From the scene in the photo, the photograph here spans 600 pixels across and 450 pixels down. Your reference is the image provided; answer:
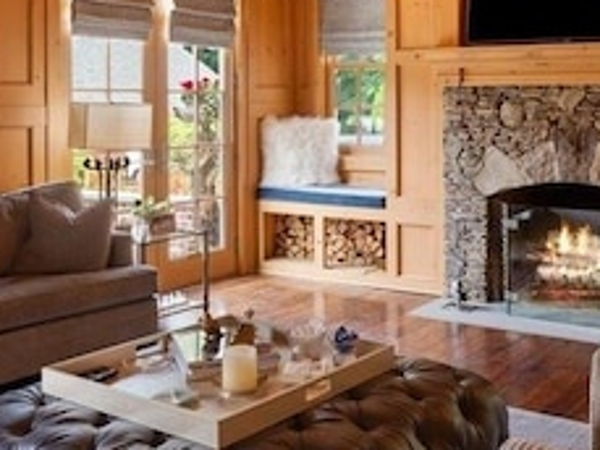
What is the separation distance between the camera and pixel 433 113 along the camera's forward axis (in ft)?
19.2

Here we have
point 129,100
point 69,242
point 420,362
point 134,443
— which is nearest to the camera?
point 134,443

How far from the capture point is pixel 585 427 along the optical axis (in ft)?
11.5

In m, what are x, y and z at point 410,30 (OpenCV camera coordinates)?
(0.79, -1.40, 5.79)

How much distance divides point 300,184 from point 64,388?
4012 millimetres

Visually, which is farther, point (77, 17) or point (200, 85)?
point (200, 85)

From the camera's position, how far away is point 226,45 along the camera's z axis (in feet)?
20.9

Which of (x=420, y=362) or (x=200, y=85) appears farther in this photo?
(x=200, y=85)

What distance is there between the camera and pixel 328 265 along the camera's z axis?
6.60 m

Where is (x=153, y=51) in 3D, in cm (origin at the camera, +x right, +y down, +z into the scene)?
(-100, -124, 591)

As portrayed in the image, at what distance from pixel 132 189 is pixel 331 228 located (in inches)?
61.6

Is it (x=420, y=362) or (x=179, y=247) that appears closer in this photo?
(x=420, y=362)

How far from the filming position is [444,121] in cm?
567

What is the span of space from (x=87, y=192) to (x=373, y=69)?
7.87 feet

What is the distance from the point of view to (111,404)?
8.63 ft

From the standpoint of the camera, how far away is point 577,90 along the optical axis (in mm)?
5011

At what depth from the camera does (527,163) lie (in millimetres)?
5245

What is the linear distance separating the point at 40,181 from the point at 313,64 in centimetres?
254

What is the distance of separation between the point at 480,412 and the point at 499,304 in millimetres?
2963

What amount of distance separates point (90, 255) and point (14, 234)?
0.39 meters

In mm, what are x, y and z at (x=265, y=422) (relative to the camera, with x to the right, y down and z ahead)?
(-77, 532, 2447)

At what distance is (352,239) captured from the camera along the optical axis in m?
6.57

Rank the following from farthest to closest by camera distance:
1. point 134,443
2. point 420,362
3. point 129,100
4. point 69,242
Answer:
1. point 129,100
2. point 69,242
3. point 420,362
4. point 134,443
